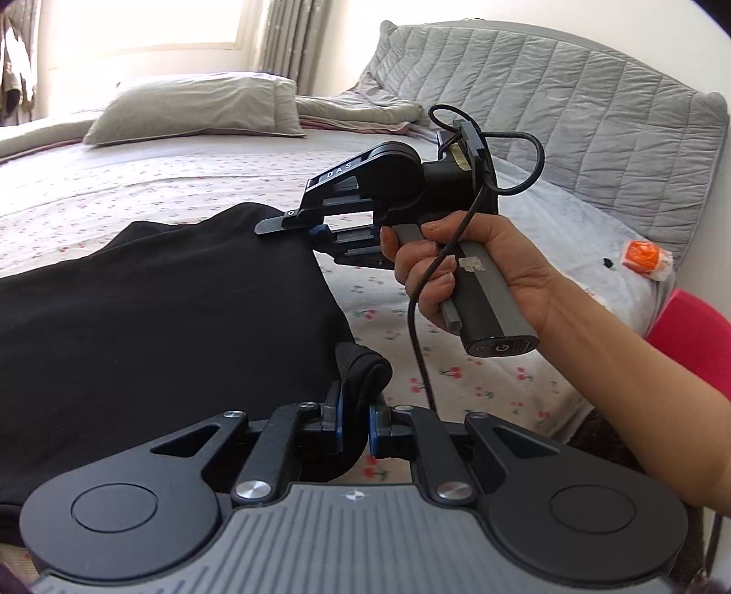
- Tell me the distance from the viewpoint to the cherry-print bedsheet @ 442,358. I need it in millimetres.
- 251 millimetres
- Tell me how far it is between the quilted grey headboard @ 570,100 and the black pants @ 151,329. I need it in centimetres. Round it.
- 122 centimetres
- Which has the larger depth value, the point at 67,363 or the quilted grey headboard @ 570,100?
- the quilted grey headboard @ 570,100
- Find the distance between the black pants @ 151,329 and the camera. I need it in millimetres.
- 183 millimetres
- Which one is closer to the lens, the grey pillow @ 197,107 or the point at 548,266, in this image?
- the point at 548,266
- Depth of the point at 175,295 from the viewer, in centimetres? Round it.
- 21 centimetres
